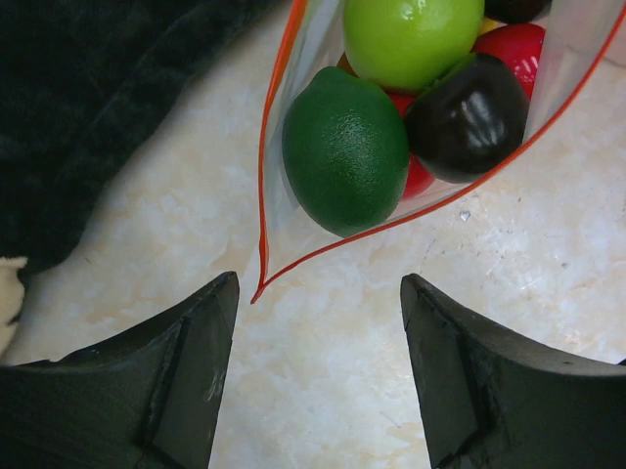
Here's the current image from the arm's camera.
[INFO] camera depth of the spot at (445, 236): 32.2 centimetres
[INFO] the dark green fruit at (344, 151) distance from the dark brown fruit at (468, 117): 6.0 centimetres
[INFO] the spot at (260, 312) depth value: 32.8 centimetres
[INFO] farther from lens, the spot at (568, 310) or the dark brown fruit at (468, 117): The spot at (568, 310)
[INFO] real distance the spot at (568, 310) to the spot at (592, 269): 3.9 centimetres
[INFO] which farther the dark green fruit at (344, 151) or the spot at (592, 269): The spot at (592, 269)
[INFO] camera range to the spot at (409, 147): 20.4 centimetres
